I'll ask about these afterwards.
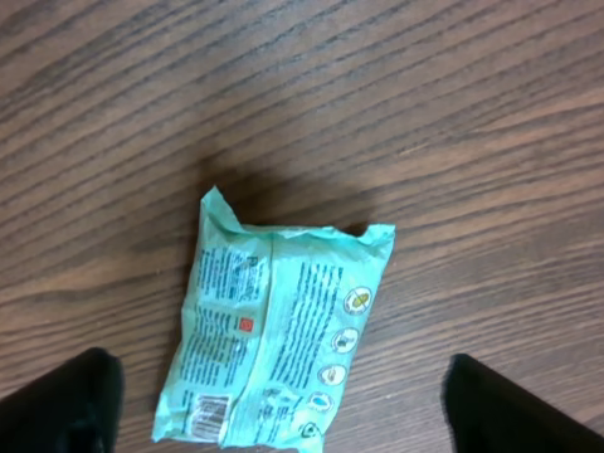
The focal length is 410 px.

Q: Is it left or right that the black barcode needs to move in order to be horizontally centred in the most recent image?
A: right
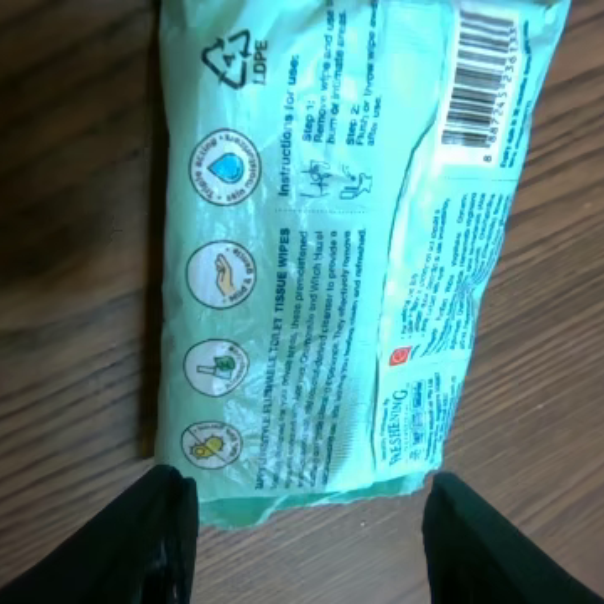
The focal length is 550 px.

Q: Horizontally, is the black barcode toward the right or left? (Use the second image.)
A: right
